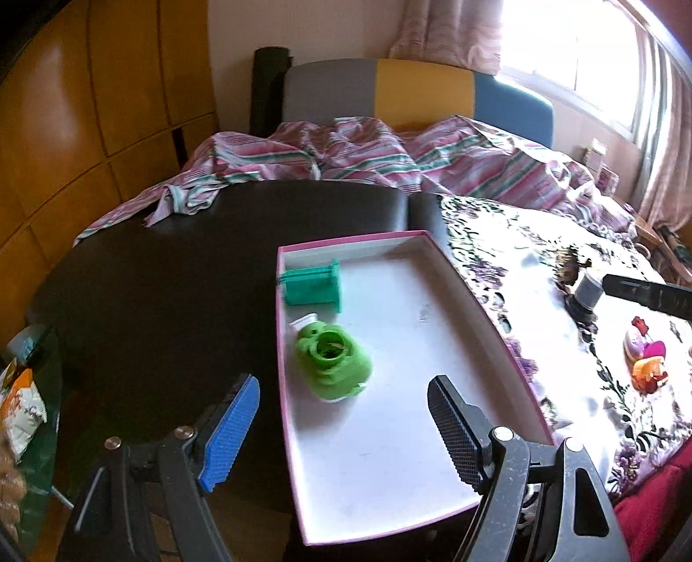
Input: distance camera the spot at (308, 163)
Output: 23.9 in
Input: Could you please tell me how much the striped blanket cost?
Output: Sorry, the photo can't show that.
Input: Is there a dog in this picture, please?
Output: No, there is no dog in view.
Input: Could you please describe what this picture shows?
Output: A robot gripper is in front of a pink-rimmed white surface holding a green object and a teal object, with a bed, a striped blanket and a floral cloth behind and beside it.
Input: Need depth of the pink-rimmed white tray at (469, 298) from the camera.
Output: 10.1 in
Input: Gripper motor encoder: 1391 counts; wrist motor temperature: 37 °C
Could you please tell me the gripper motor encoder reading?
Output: 1391 counts
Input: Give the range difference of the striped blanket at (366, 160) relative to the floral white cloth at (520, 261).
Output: 12.7 in
